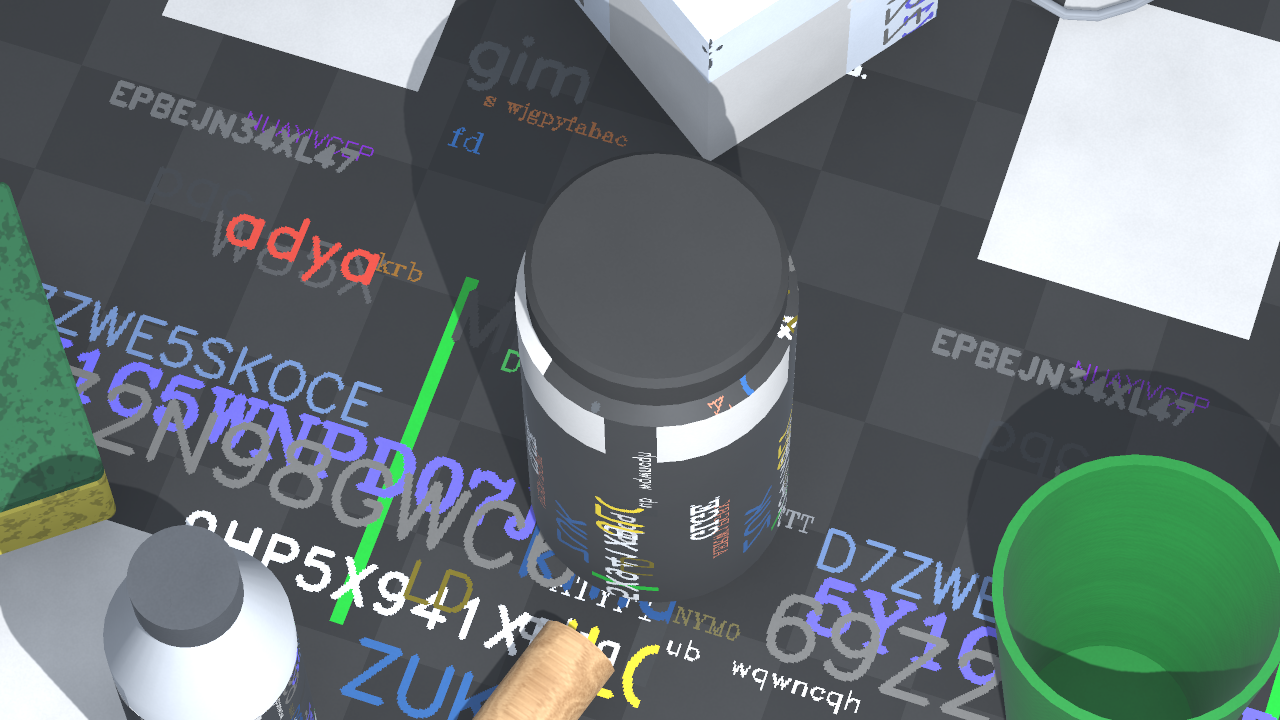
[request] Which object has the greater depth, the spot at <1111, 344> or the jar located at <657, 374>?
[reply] The spot at <1111, 344>
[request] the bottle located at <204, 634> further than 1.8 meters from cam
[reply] No
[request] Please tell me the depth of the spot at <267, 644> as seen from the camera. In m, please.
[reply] 1.1 meters
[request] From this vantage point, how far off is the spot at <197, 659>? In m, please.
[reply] 1.1 meters
